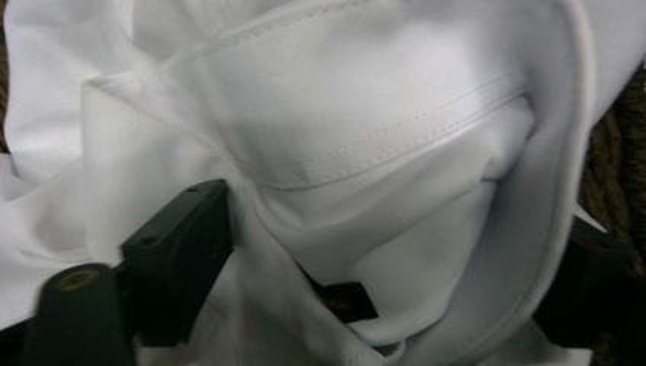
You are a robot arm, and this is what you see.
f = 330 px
1. Give me the range from the camera to the white garment near x=366, y=115. Tell me briefly.
About 7.8 cm.
2. Please tell me the depth of the surface at x=355, y=223 as seen from the camera. Tell me briefly.
Depth: 8.0 cm.
3. What's the camera's distance to the surface at x=332, y=276? Tell me briefly.
Roughly 8.7 cm from the viewpoint.
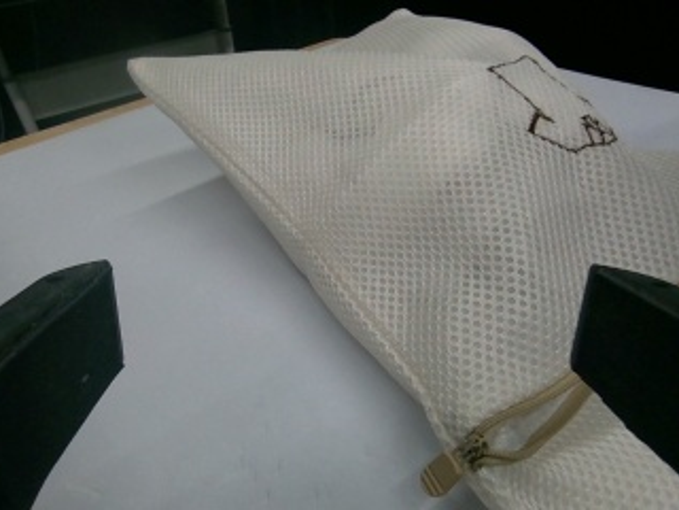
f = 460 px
4. Give me the range from the camera to the bag near x=444, y=181. Tell me briefly.
About 20.3 cm.
5. Please tell me the depth of the surface at x=476, y=228 as seen from the camera. Tell me briefly.
Depth: 19.7 cm.
6. What's the camera's distance to the surface at x=255, y=171? Tell me briefly.
Roughly 23.0 cm from the viewpoint.
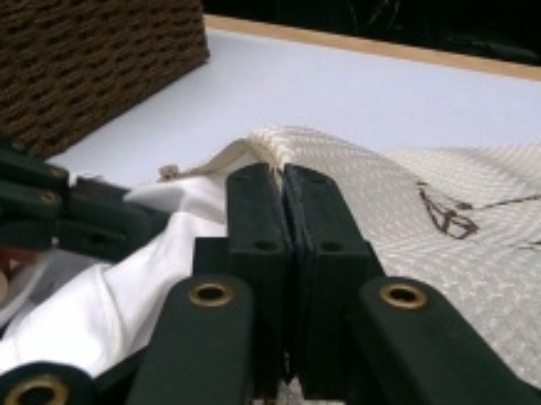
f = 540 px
7. Give me the range from the camera to the surface at x=475, y=28. Tell me briefly.
About 188.9 cm.
8. Please tell me the depth of the surface at x=127, y=322 as seen from the camera. Tell me briefly.
Depth: 17.5 cm.
9. What's the camera's distance to the surface at x=312, y=285? Tell me briefly.
Roughly 8.0 cm from the viewpoint.
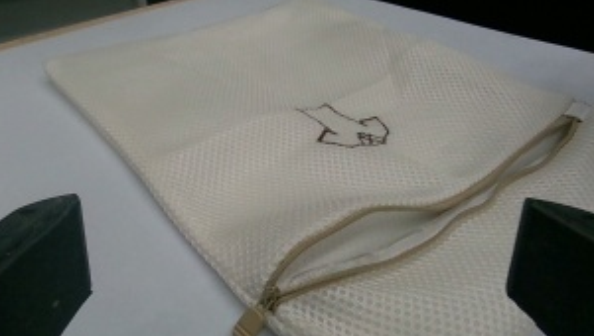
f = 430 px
10. Give me the range from the camera to the small dark outline drawing near x=348, y=127. Tell me briefly.
About 30.4 cm.
11. Please tell me the depth of the surface at x=306, y=101 as seen from the camera. Tell me briefly.
Depth: 32.9 cm.
12. What's the camera's distance to the surface at x=289, y=107? Tell me briefly.
Roughly 31.9 cm from the viewpoint.
